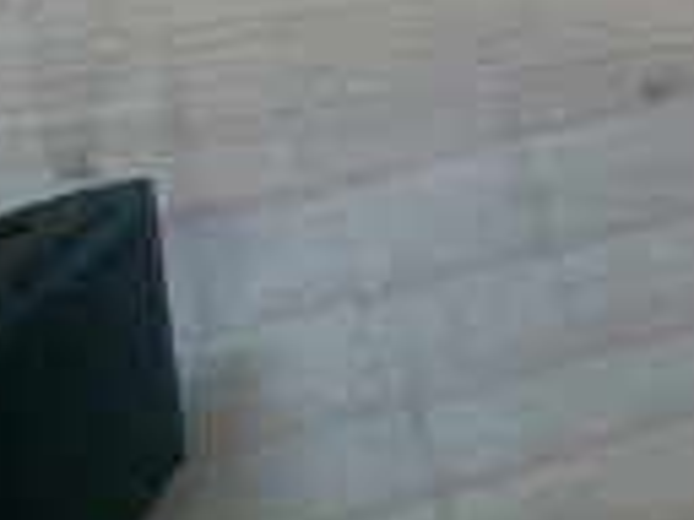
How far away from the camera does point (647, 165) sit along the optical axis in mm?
111

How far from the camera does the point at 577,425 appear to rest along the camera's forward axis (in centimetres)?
10.2

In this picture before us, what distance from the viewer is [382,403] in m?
0.105

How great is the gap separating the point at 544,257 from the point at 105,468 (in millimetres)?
44

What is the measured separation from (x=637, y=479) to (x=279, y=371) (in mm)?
32

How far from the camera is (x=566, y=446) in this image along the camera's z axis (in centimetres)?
10.1

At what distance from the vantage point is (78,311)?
0.080 meters

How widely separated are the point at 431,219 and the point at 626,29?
2.9 cm

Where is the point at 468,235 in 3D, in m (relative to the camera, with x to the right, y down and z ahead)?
(0.012, -0.002, 0.110)

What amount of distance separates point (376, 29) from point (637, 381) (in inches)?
1.75

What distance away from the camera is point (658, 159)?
0.363ft

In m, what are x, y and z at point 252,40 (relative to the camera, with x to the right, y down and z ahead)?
(-0.009, -0.022, 0.121)

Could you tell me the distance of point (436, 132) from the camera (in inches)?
4.52

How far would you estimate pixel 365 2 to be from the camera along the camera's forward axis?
0.122m

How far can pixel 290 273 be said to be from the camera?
0.111 metres

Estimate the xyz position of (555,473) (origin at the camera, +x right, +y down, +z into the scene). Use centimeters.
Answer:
(1.8, 1.8, 10.1)

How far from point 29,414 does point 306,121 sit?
4.9cm

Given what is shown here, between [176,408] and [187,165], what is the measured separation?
26 mm
